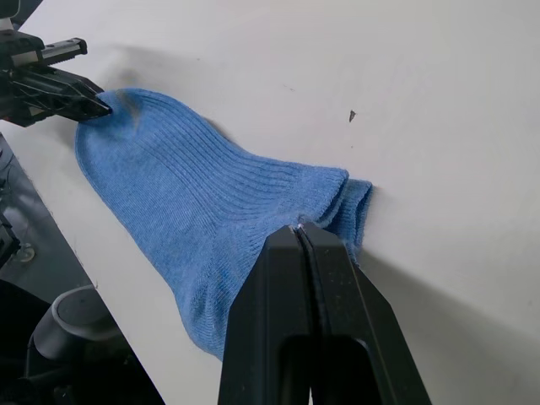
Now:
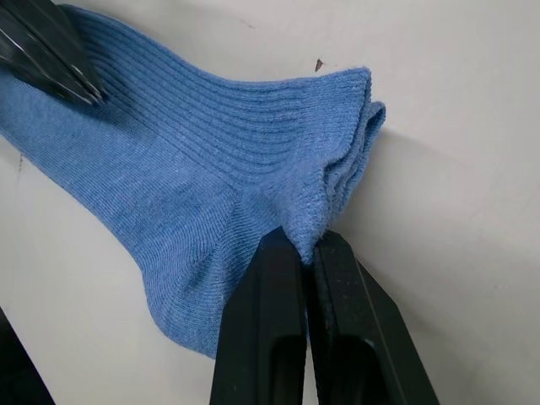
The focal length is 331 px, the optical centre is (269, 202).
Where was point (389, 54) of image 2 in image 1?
[411, 100]
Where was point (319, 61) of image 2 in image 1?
[352, 112]
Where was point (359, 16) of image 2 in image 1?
[382, 69]
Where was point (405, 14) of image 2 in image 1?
[423, 62]
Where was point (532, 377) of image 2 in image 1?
out of view
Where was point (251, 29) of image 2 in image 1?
[292, 93]
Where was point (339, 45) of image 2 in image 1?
[367, 97]
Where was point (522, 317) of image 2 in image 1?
out of view
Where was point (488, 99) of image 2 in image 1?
[505, 130]
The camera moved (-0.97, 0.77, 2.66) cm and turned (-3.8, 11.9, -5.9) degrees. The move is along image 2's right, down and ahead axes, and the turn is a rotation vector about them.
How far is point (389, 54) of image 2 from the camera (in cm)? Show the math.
Same point in image 1: (411, 100)
Lens distortion: small
With the camera's turn undone = (411, 100) rotated by (3.8, -11.9, 5.9) degrees = (347, 94)
Shift in x = 347 - 389 = -42 px
Pixels from centre = 347 - 269 = 78 px
Depth = (focal length * move right - pixels from centre * move ahead) / shift = (331 * (-0.97) - 78 * 2.66) / (-42) = (-321.07 - 207.48) / (-42) = -528.55 / (-42) = 12.6 cm
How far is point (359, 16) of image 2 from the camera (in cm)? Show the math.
Same point in image 1: (382, 69)
Lens distortion: small
With the camera's turn undone = (382, 69) rotated by (3.8, -11.9, 5.9) degrees = (325, 59)
Shift in y = 59 - 16 = 43 px
Pixels from centre = 59 - 202 = -143 px
Depth = (focal length * move down - pixels from centre * move ahead) / shift = (331 * 0.77 - (-143) * 2.66) / 43 = (254.87 - (-380.38)) / 43 = 635.25 / 43 = 14.8 cm
